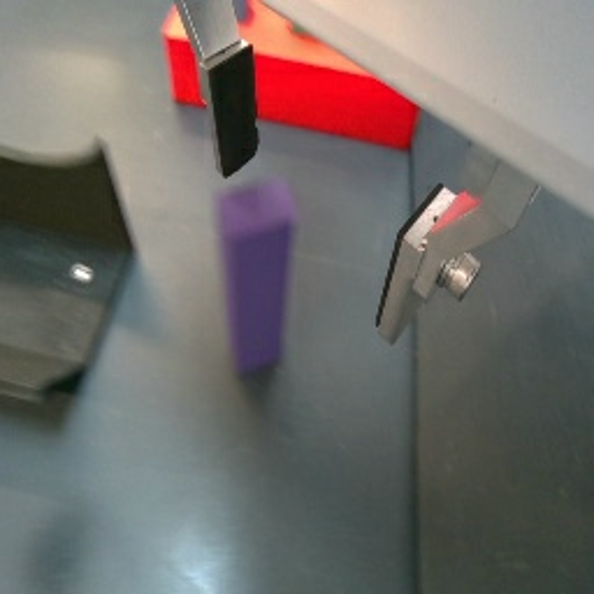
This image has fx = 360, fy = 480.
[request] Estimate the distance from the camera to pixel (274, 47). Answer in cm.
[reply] 31.2 cm
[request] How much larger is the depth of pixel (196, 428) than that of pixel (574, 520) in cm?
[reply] 6.6 cm
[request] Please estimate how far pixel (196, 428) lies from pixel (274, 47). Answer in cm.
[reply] 24.5 cm
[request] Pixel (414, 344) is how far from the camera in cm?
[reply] 25.4 cm
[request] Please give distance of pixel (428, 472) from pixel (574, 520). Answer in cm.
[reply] 6.7 cm
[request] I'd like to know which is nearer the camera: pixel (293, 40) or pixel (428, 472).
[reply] Pixel (428, 472)
